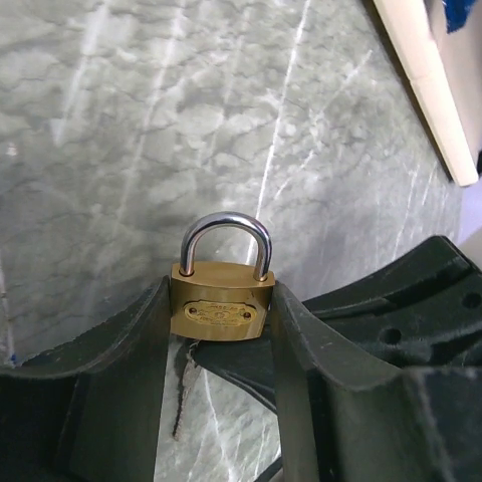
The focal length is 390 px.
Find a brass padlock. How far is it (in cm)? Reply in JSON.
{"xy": [219, 300], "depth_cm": 13.9}
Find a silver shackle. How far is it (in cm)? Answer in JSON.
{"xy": [228, 218], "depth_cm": 13.3}
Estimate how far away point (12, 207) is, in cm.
11.5
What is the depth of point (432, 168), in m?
0.428
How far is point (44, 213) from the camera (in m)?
0.123
